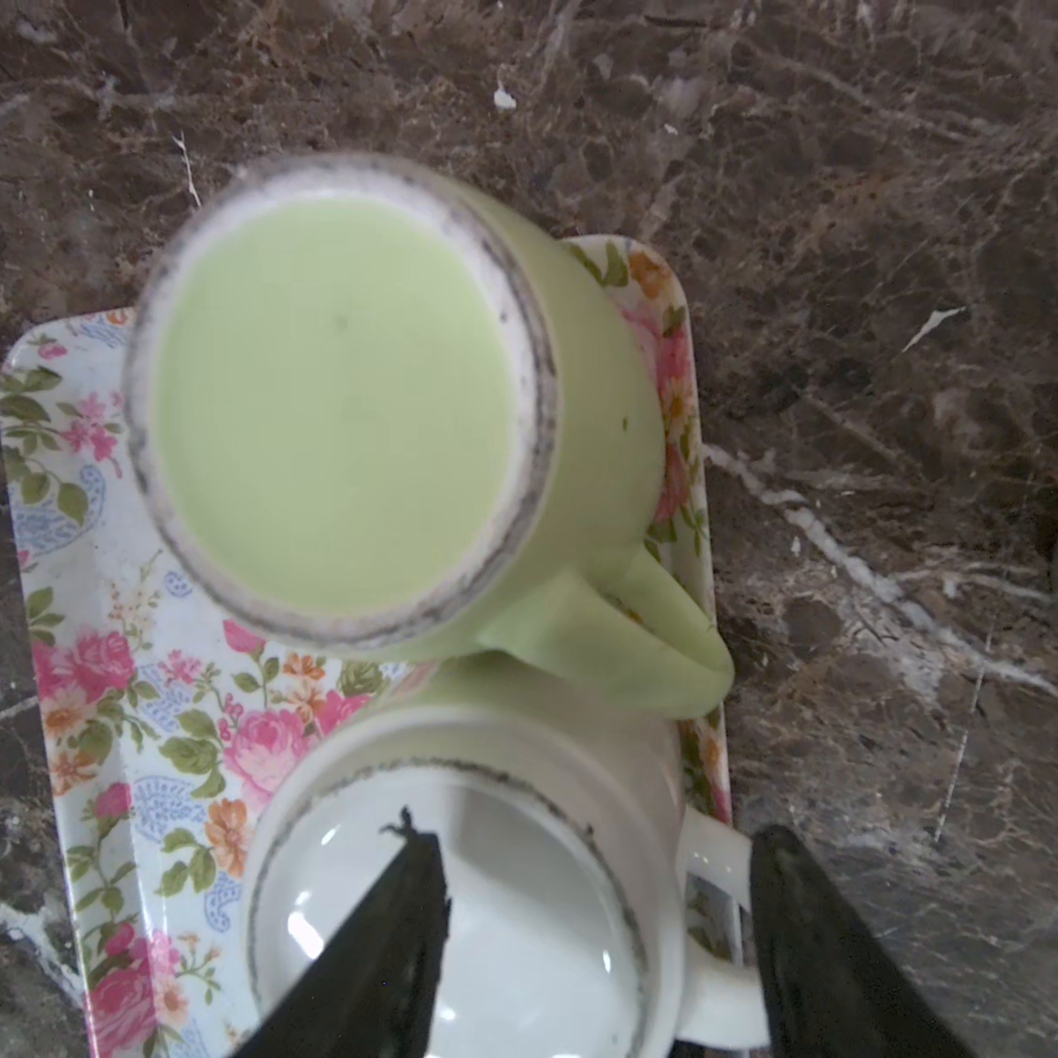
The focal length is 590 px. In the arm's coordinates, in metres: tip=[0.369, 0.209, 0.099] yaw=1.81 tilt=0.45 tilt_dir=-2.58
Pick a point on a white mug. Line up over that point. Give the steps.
White mug: at (533, 915)
Spot straight below the gripper: (596, 858)
Offset right in the image ~ -0.011 m
Offset up in the image ~ -0.011 m
Image right, in the arm's axes = (cos(yaw), sin(yaw)) = (cos(1.81), sin(1.81)) = (-0.237, 0.972)
Image up, in the arm's axes = (-sin(yaw), cos(yaw)) = (-0.972, -0.237)
Move = offset right * image right + offset up * image up = -0.011 * (-0.237, 0.972) + (-0.011) * (-0.972, -0.237) = (0.013, -0.008) m
Goal = tip + move = (0.369, 0.209) + (0.013, -0.008) = (0.382, 0.201) m
Length of the move = sqrt(0.013**2 + (-0.008)**2) = 0.015 m
Lined up to begin with (within 0.02 m)? 0.015 < 0.02, so yes
